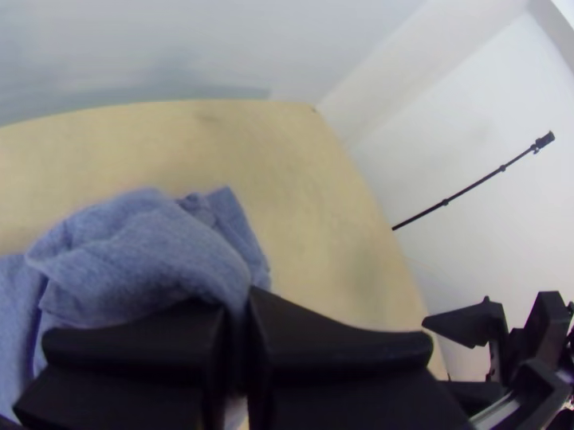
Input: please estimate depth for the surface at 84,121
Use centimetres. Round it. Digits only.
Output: 23
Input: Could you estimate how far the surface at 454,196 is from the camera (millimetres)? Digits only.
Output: 1054
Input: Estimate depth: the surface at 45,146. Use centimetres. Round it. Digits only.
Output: 19
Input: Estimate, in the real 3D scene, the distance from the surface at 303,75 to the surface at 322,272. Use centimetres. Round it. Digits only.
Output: 55
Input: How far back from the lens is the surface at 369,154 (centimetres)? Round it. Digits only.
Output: 181
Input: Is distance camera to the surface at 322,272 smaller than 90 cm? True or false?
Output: True
